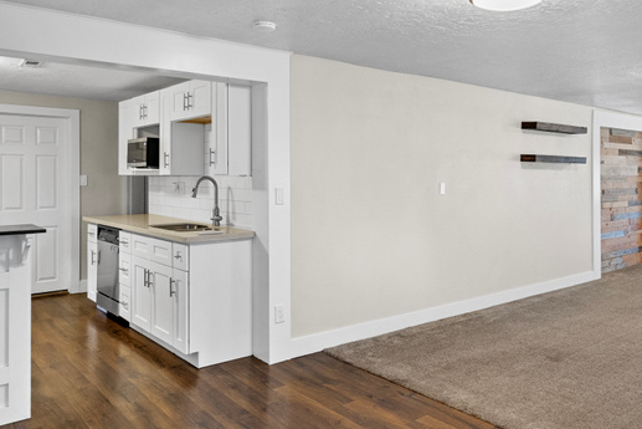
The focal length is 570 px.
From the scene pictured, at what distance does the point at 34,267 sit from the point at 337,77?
4.04 metres

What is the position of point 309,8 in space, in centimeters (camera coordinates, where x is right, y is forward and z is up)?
(-6, 302, 113)

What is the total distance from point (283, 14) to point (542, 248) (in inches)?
183

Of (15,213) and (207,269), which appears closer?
(207,269)

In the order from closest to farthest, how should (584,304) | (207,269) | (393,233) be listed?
(207,269), (393,233), (584,304)

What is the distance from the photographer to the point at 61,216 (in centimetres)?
656

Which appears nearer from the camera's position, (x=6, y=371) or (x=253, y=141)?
(x=6, y=371)

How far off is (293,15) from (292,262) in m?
1.95

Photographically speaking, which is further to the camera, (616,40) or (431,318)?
(431,318)

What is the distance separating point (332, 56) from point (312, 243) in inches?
57.3

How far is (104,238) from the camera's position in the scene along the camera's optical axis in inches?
225

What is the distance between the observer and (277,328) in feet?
14.2

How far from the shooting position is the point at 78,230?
6.67 metres

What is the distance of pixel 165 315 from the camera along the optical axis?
14.8 feet

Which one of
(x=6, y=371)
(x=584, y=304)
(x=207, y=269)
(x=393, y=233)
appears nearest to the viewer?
(x=6, y=371)

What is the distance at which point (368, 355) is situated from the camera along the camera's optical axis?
4.45m

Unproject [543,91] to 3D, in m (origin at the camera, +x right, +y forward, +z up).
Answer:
(2.41, 6.00, 1.34)

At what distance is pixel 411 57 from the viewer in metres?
4.29

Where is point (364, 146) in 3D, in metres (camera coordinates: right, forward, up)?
(0.37, 4.77, 0.59)

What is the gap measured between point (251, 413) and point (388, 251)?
198cm

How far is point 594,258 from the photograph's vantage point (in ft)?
24.2

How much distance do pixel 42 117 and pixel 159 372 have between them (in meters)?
3.65

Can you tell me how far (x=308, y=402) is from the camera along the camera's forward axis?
3.62 metres
